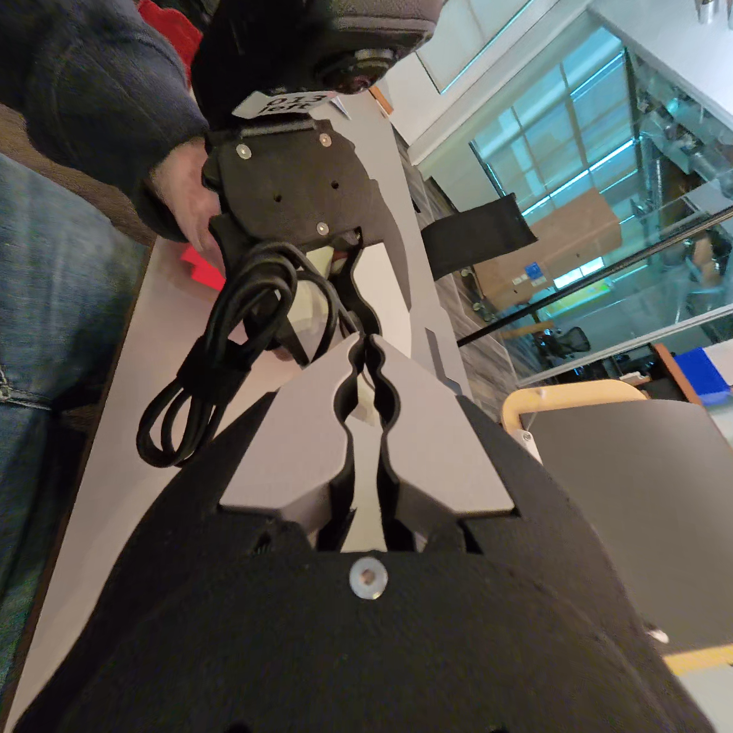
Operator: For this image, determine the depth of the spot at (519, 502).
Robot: around 0.065m
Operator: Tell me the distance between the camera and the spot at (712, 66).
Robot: around 2.533m
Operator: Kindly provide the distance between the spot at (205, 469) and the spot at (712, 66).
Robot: around 4.539m
